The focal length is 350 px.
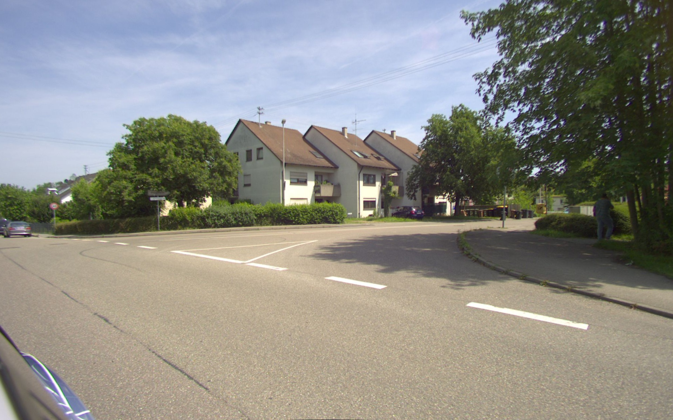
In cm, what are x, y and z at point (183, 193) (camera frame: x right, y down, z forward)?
(-1251, -124, 2951)

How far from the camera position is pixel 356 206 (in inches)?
1534

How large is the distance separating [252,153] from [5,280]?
104 feet

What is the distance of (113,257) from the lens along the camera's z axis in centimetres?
1169

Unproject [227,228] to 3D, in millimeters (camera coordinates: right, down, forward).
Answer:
(-8027, 1441, 27046)

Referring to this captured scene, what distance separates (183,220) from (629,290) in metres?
26.0

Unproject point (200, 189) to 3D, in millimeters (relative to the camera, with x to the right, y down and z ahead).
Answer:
(-10211, -1475, 27371)

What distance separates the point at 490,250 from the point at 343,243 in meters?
5.53

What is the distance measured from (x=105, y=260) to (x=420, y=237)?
38.8ft

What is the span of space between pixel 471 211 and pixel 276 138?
26349mm

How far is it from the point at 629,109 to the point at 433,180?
30.1 m

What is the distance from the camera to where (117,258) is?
11.3m

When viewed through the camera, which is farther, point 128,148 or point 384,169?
point 384,169

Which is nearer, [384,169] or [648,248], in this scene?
[648,248]

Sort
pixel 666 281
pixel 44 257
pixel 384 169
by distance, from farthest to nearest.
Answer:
1. pixel 384 169
2. pixel 44 257
3. pixel 666 281

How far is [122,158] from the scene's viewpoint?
26658 millimetres

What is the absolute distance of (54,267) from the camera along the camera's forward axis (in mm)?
9729

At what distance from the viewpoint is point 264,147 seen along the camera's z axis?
37.1m

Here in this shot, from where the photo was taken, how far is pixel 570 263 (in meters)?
8.96

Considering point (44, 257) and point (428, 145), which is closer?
point (44, 257)

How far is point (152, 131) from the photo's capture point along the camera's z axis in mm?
28671

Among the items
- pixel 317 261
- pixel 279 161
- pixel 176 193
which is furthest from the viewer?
pixel 279 161

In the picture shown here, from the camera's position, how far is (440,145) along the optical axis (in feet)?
124
